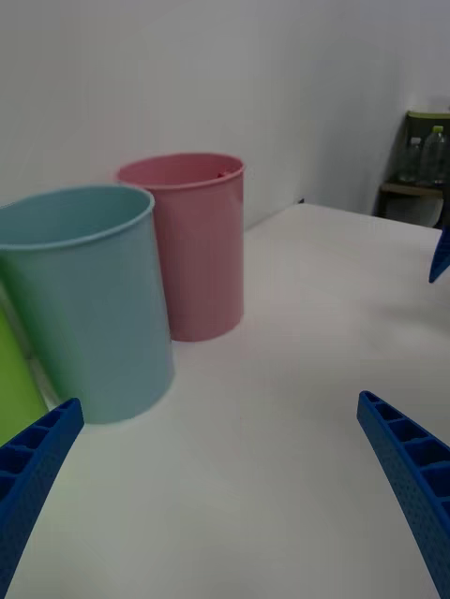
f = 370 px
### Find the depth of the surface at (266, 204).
approximately 34.5 inches

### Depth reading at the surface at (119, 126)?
approximately 20.6 inches

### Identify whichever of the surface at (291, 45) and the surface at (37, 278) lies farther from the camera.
the surface at (291, 45)

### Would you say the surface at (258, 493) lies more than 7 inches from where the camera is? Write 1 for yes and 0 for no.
1

